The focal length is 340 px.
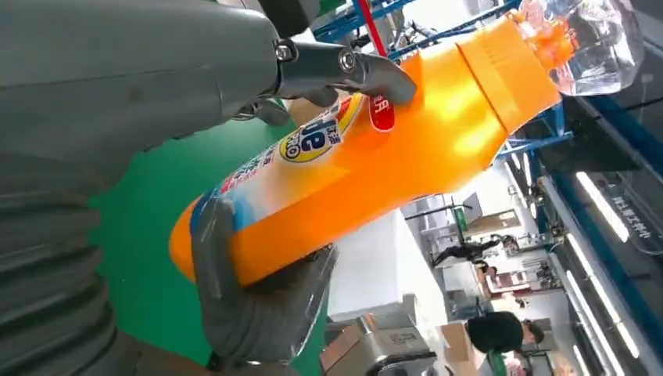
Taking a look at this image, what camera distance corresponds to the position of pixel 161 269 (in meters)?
0.354

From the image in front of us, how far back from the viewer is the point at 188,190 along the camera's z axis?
43.8cm

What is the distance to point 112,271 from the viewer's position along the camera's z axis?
0.989 feet

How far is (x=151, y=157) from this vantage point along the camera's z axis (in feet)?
1.310

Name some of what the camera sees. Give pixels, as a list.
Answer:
- glossy labelled bottle (376, 157)
